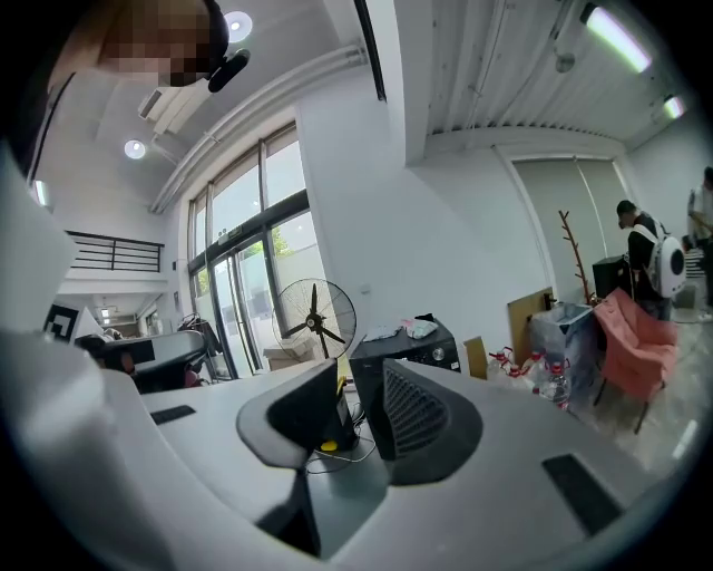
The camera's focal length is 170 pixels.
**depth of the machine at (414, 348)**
0.84 m or so.

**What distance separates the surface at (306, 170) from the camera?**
The camera is 1.91 m from the surface at (306, 170).

